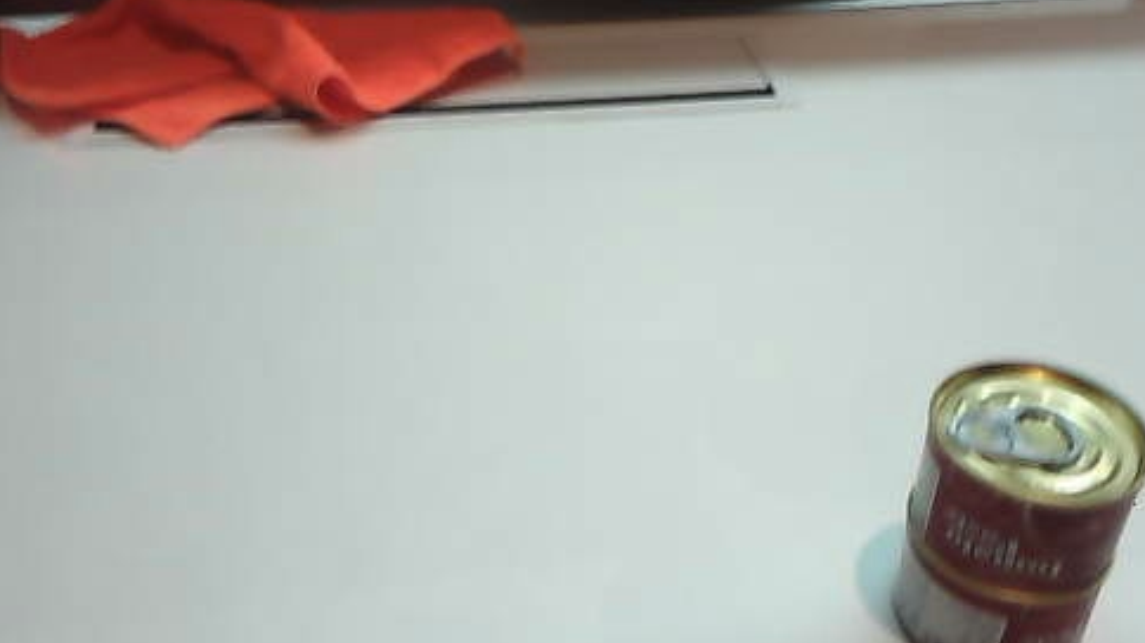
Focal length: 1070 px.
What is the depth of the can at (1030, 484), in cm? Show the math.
Real size: about 6.0 cm
Edges: (1008, 588), (1055, 370)
Size in pixels = sqrt((1055 - 1008)^2 + (588 - 370)^2) = 223 px
Distance from the camera = focal length * real size / size in pixels = 1070 * 6.0 / 223 = 28.8 cm
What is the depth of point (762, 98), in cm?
62.7
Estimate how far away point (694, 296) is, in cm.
45.3
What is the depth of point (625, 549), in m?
0.33
